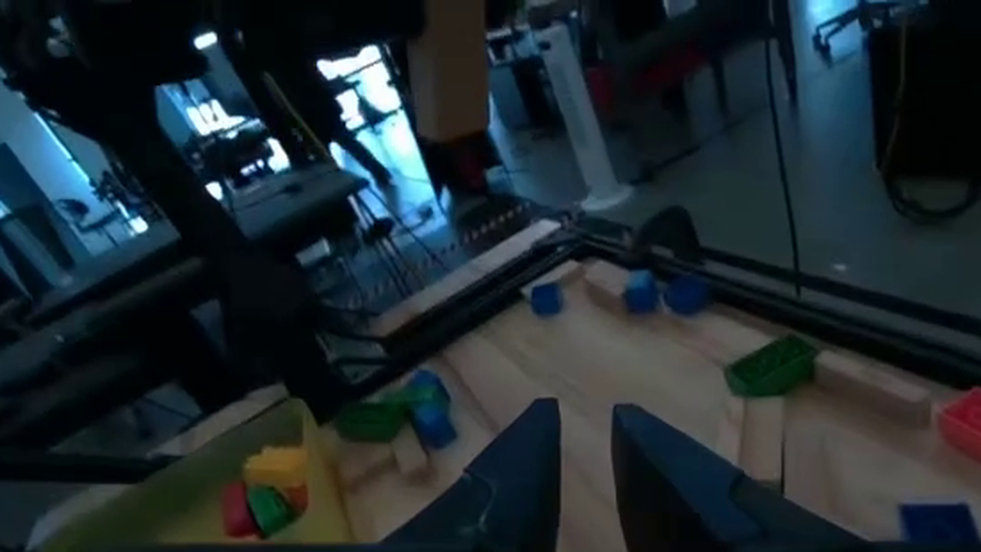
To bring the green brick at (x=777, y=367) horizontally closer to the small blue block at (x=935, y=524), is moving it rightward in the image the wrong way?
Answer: no
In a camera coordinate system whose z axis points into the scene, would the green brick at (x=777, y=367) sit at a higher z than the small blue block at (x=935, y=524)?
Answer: yes
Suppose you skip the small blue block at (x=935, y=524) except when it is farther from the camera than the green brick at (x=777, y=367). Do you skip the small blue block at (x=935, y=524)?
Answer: yes
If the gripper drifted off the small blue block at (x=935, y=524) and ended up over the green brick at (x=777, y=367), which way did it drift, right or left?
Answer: left
